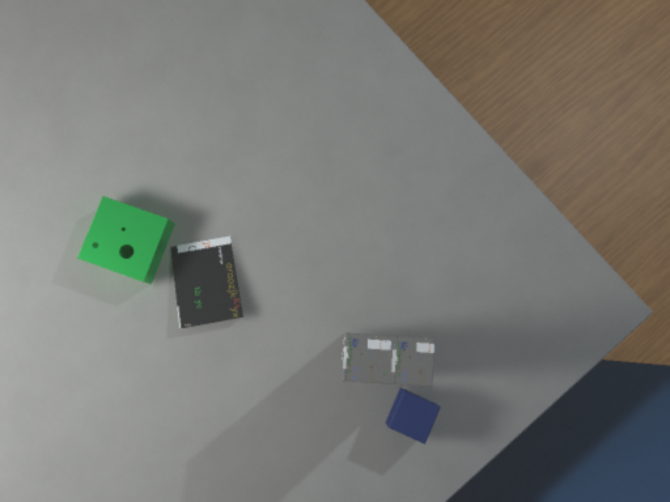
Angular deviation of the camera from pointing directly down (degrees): 8 deg
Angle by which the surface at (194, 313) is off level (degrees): 9 deg
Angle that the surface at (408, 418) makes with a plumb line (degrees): 90 deg
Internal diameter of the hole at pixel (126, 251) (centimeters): 1.9 cm
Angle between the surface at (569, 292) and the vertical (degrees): 90 deg
